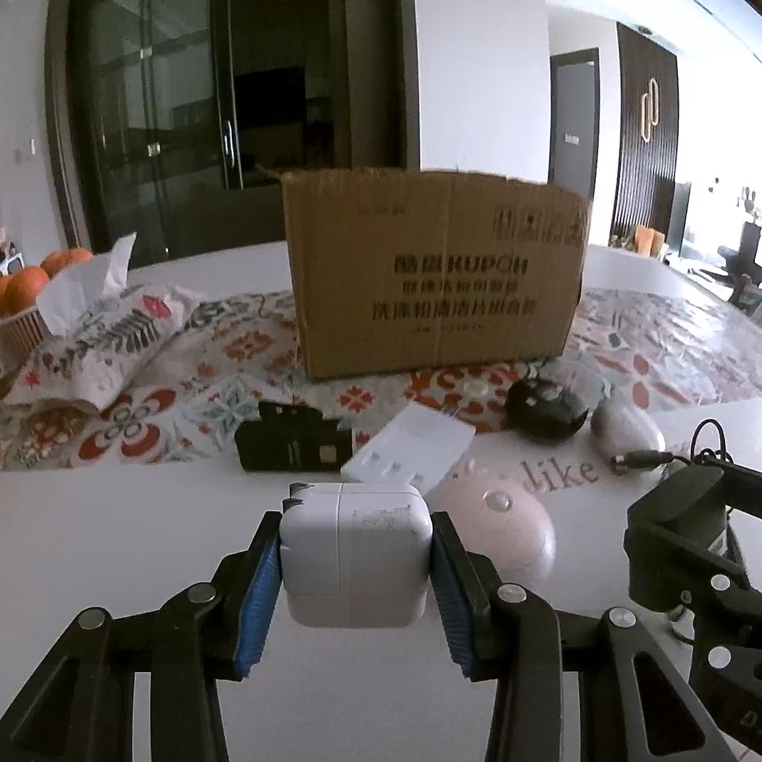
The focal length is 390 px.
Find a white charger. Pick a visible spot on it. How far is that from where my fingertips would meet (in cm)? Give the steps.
Where the fingertips would meet: pixel (354, 524), depth ≈ 13.1 cm
White charger: pixel (357, 553), depth ≈ 10.0 cm
Forward = object depth - fingertip depth = 10.0 - 13.1 = -3.1 cm
Right of the fingertips ≈ 0.1 cm
Down from the fingertips ≈ 0.0 cm
Distance = √(forward² + right² + down²) = √((-3.1)² + 0.1² + 0.0²) = 3.1 cm
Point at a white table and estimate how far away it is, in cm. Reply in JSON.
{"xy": [79, 550], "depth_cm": 18.2}
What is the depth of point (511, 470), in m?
0.223
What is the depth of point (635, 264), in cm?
63.5
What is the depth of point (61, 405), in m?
0.263
